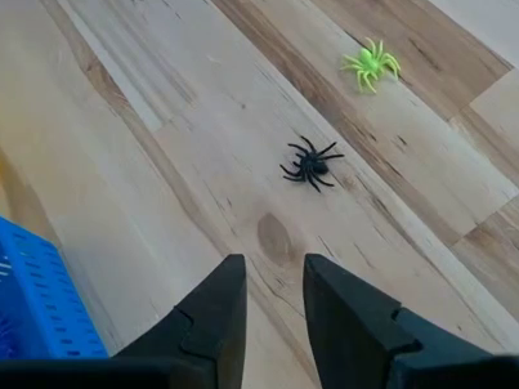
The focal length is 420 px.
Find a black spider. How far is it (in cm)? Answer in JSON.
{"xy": [313, 168], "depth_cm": 23.5}
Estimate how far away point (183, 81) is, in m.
0.279
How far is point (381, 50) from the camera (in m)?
0.239
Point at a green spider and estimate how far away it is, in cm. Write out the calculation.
Location: (374, 62)
Edges: (357, 76), (388, 52)
Apparent size = sqrt((388 - 357)^2 + (76 - 52)^2) = 39 px
True size: about 2.2 cm
Distance from the camera = focal length * true size / apparent size = 420 * 2.2 / 39 = 23.7 cm
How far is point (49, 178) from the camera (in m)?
0.297
